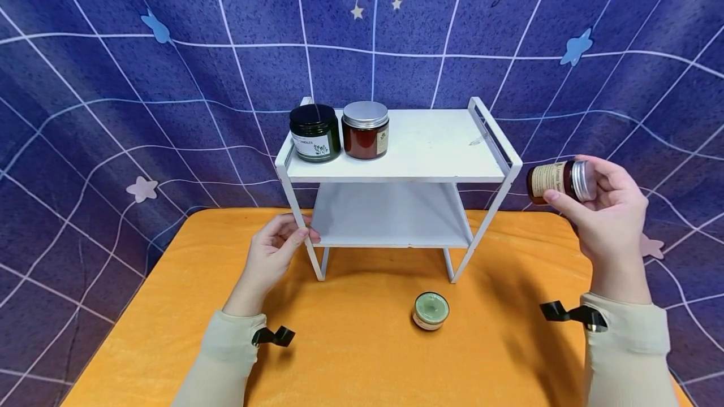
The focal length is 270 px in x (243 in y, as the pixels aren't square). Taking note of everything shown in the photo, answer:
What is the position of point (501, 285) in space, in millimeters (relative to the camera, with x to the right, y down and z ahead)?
(282, 194, 572)

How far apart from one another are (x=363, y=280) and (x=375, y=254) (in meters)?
0.08

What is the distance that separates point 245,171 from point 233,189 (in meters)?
0.09

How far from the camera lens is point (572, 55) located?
1.338 feet

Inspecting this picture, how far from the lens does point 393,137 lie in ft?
1.32

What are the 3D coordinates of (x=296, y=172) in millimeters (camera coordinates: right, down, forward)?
(-93, -44, 346)

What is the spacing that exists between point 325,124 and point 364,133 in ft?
0.16

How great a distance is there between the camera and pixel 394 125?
0.42 metres

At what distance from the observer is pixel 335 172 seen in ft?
1.14

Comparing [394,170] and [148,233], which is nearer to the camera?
[394,170]

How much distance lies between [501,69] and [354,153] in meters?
0.28

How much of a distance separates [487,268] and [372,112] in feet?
1.56

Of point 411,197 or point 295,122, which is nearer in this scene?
point 295,122

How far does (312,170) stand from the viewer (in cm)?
35.0

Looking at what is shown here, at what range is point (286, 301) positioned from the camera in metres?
0.55

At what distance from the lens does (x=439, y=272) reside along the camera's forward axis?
1.958 ft

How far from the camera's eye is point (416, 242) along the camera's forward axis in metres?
0.47

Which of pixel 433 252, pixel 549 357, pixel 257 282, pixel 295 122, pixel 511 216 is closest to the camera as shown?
pixel 295 122

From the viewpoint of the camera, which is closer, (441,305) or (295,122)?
(295,122)

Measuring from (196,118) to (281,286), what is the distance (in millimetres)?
405

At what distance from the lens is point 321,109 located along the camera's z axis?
327mm

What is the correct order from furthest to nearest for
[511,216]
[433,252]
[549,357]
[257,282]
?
1. [511,216]
2. [433,252]
3. [549,357]
4. [257,282]

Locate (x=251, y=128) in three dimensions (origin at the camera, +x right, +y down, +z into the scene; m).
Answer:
(-0.220, -0.155, 0.502)
